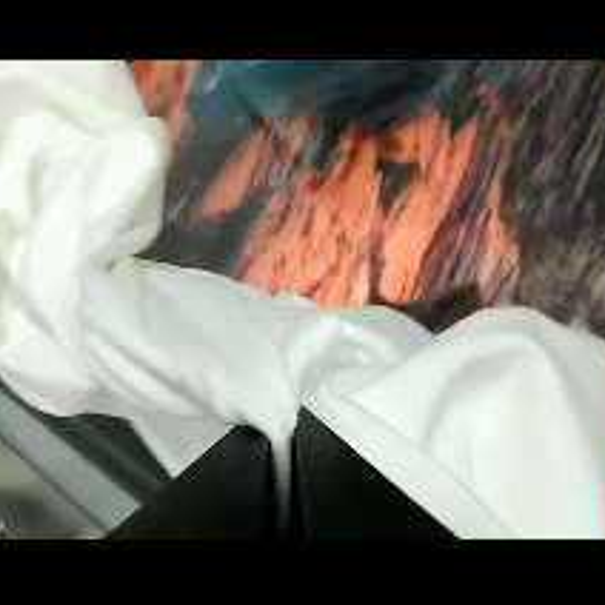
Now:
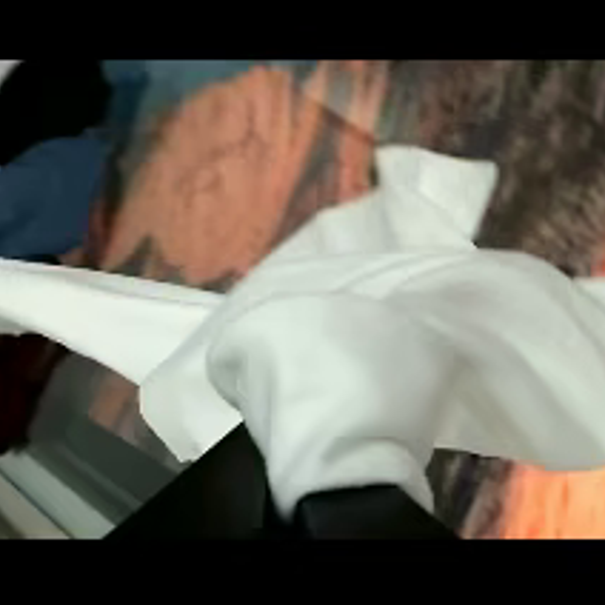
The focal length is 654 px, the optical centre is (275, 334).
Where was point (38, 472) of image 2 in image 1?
out of view
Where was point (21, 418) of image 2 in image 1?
out of view
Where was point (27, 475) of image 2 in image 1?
out of view
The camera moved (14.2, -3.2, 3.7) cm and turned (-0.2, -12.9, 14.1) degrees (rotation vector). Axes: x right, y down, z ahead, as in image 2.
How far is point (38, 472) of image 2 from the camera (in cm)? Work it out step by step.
In image 1: out of view, so can't triangulate
Depth by eye ≈ 80.4 cm
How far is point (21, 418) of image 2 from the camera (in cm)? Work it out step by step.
In image 1: out of view, so can't triangulate
Depth by eye ≈ 84.7 cm
